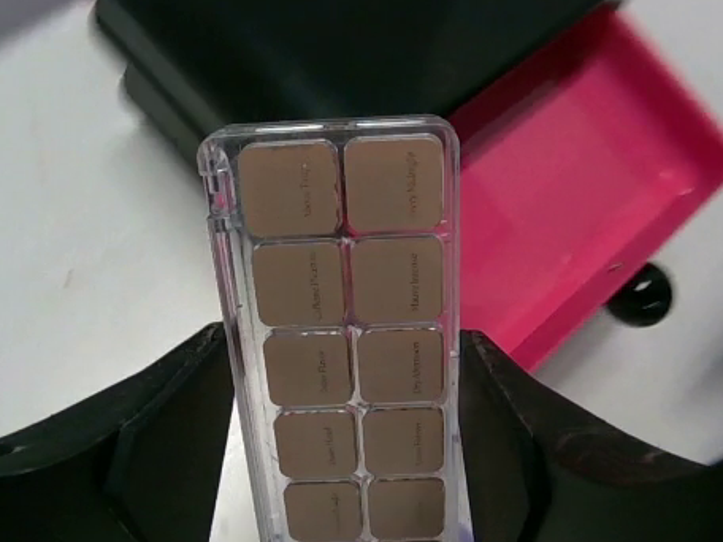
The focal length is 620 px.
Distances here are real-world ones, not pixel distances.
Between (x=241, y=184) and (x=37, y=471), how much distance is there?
7.3 centimetres

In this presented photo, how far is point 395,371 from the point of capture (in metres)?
0.138

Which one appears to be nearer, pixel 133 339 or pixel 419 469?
pixel 419 469

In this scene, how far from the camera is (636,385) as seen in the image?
15.70 inches

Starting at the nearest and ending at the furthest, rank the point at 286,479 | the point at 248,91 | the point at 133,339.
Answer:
the point at 286,479 → the point at 248,91 → the point at 133,339

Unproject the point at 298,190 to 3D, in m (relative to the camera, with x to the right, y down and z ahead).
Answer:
(-0.012, -0.016, 0.125)

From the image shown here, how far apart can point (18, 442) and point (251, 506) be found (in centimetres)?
29.8

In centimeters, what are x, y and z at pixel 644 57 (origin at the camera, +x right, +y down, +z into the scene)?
(13.4, -10.1, 29.2)

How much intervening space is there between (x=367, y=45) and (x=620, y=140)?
14.9 cm

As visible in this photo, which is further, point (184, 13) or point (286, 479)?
point (184, 13)

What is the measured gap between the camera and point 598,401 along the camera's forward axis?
1.290 ft

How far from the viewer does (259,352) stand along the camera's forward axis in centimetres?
13.8

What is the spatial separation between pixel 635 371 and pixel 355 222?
1.105 feet

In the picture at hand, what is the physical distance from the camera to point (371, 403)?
0.140 meters

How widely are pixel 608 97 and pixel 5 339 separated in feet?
1.213

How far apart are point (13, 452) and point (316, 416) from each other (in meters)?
0.074

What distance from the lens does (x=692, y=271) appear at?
42.9cm

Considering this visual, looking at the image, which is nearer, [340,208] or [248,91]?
[340,208]

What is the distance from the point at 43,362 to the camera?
37.3 centimetres

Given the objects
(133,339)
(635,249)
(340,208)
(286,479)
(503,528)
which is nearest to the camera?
(503,528)

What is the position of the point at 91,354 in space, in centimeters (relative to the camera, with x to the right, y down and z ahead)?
(-16.3, 5.0, 37.7)

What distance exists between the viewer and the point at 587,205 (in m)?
0.296

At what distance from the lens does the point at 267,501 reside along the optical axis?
149 mm
